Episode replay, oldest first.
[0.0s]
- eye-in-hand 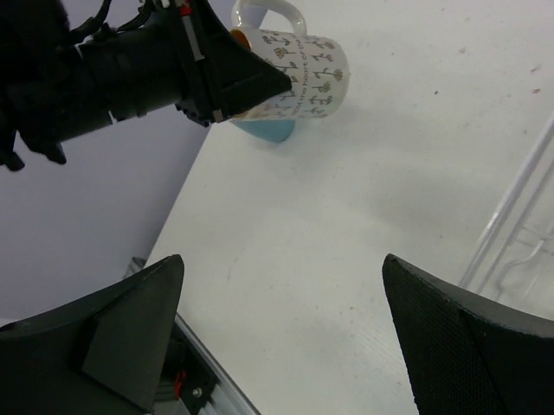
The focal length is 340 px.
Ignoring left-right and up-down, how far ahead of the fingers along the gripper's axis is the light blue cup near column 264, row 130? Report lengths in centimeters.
36.9 centimetres.
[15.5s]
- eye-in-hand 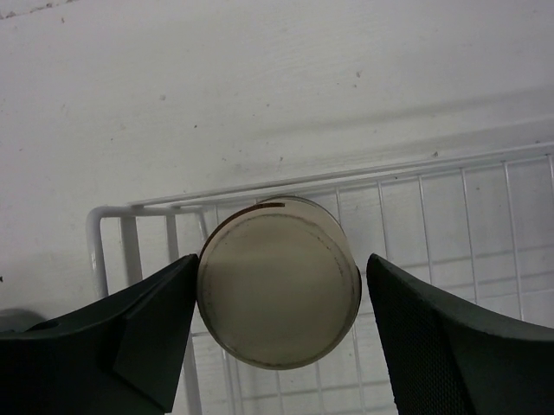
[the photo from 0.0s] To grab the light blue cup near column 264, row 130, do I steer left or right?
Left.
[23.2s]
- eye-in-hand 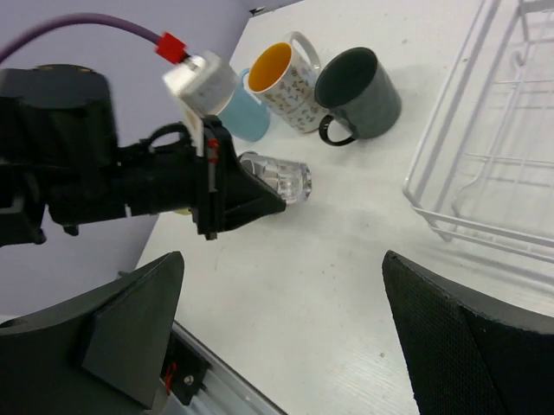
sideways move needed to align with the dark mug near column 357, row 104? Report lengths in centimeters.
Right by 8.9 centimetres.
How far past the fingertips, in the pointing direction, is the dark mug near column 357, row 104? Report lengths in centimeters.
28.0 centimetres.
